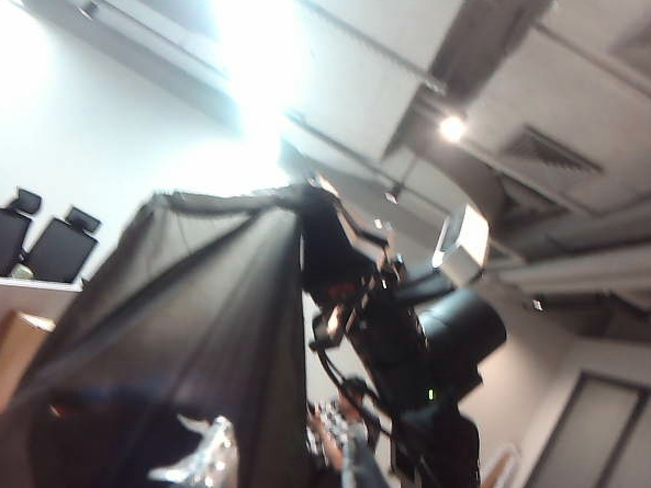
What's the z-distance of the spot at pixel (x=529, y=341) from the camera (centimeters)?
Depth: 541.3 centimeters.
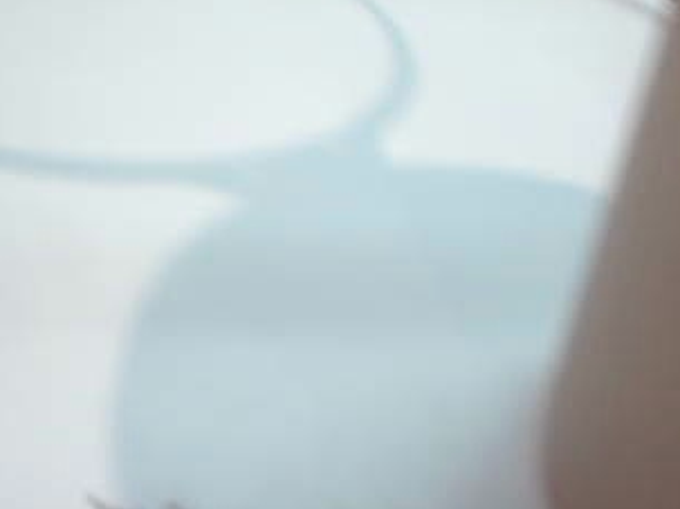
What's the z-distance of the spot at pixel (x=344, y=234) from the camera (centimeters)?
Depth: 37.8 centimeters.
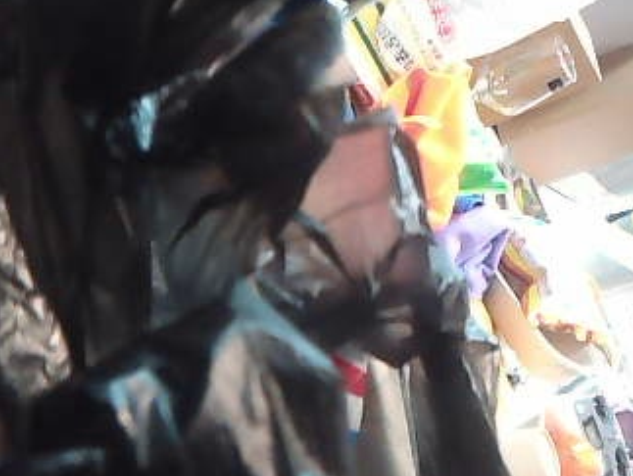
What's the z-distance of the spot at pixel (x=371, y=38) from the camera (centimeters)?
Depth: 90.7 centimeters.
